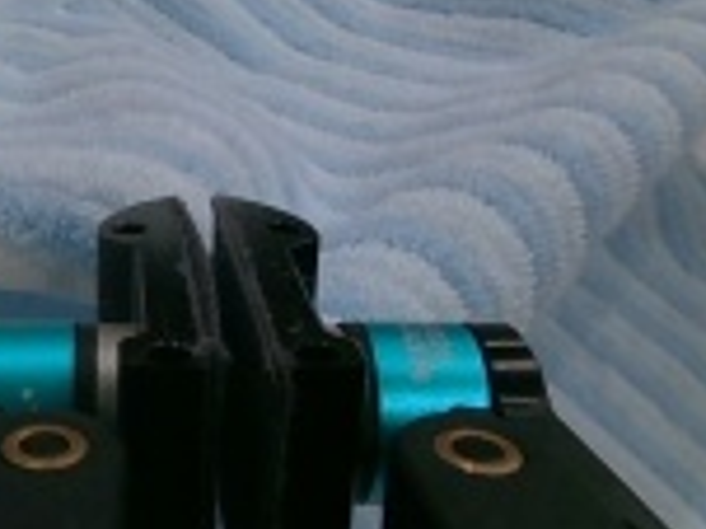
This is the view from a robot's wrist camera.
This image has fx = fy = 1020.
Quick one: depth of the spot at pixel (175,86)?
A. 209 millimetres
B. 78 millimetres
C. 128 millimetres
A
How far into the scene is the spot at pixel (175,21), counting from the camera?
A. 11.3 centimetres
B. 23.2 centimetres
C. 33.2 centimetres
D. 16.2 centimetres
B
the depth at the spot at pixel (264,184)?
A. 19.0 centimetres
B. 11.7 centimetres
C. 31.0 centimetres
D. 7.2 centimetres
A
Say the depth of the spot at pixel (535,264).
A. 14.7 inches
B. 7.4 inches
B
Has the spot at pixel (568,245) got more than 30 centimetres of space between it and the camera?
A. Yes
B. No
B
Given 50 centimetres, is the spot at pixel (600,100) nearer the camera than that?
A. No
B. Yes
B
